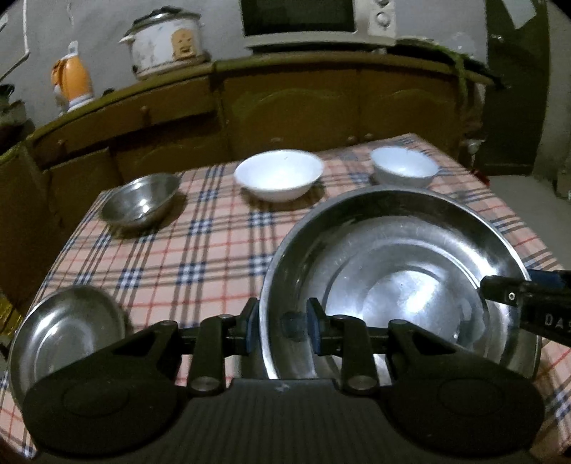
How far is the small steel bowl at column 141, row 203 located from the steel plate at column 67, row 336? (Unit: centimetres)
29.8 centimetres
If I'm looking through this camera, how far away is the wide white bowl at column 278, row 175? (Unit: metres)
0.495 metres
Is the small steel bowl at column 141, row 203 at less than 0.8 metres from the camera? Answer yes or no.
yes
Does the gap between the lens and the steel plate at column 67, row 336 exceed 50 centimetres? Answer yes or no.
no
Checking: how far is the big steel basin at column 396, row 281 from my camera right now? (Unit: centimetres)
19.1 centimetres
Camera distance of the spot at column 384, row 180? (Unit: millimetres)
421 millimetres
